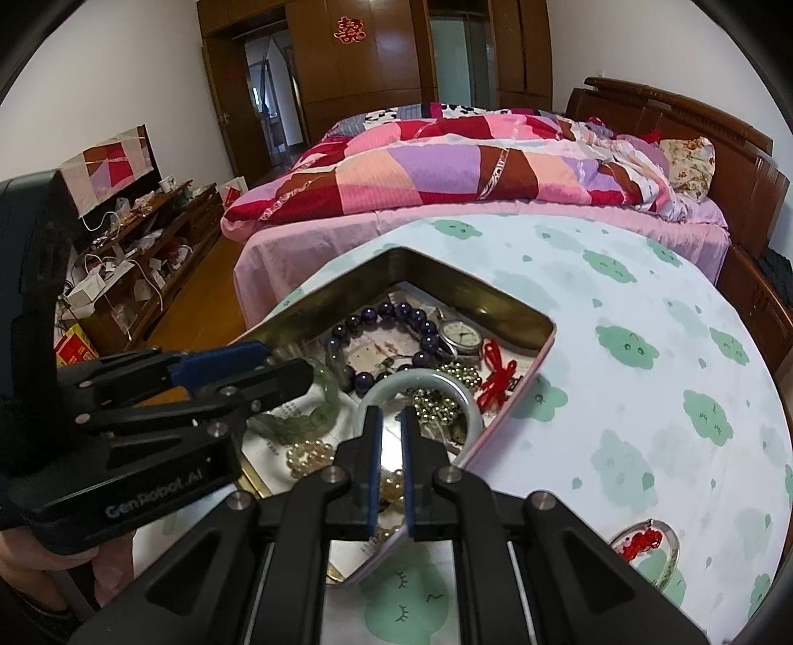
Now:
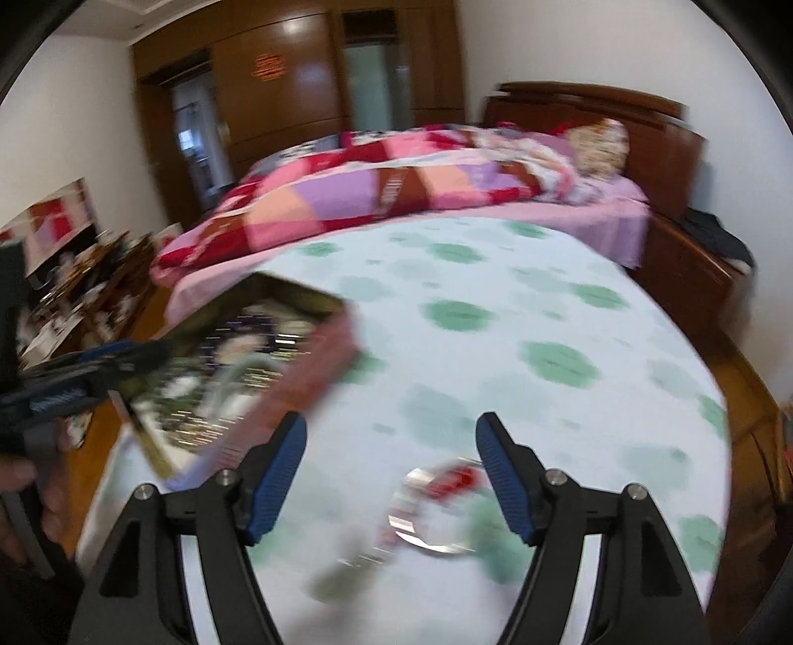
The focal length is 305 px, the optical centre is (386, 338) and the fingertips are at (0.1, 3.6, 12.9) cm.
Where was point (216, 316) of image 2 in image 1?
[337, 297]
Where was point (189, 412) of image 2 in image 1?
[312, 440]
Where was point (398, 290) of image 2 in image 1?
[561, 301]
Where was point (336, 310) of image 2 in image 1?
[514, 319]
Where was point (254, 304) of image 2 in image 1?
[393, 289]
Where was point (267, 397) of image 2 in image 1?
[478, 444]
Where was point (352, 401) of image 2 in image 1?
[534, 441]
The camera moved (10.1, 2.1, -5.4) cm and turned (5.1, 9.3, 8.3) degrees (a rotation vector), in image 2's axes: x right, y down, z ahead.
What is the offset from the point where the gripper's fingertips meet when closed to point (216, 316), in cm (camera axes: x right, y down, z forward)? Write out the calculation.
Match in image 1: (337, 297)
Lens distortion: too large to triangulate
Depth ≈ 28.1 cm
Right of the camera ≈ -17.7 cm
Down from the camera ≈ -2.3 cm
From the fingertips = (right, down, depth) - fingertips = (-17.7, -2.3, 28.1) - (0.1, 3.6, 12.9) = (-17.8, -5.9, 15.2) cm
Between the fingers? no
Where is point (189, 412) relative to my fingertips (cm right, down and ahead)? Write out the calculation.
Match in image 1: (312, 440)
Lens distortion: too large to triangulate
Depth ≈ 21.1 cm
Right of the camera ≈ -16.6 cm
Down from the camera ≈ 6.2 cm
From the fingertips = (right, down, depth) - fingertips = (-16.6, 6.2, 21.1) - (0.1, 3.6, 12.9) = (-16.7, 2.6, 8.2) cm
Between the fingers? no
